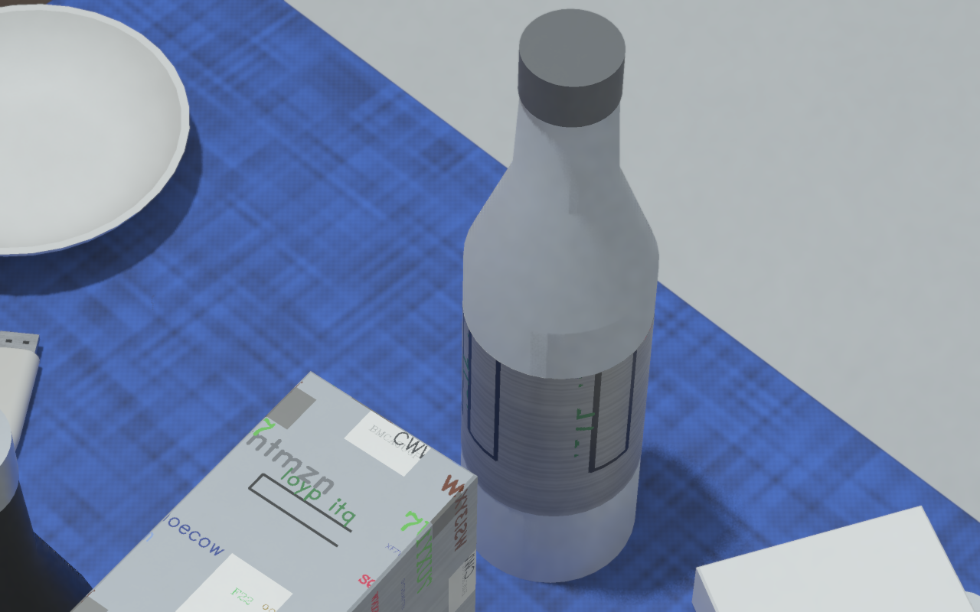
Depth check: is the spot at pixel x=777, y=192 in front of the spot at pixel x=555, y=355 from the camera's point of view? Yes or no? no
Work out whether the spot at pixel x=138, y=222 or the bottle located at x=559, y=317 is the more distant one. the spot at pixel x=138, y=222
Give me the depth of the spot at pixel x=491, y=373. 910 mm
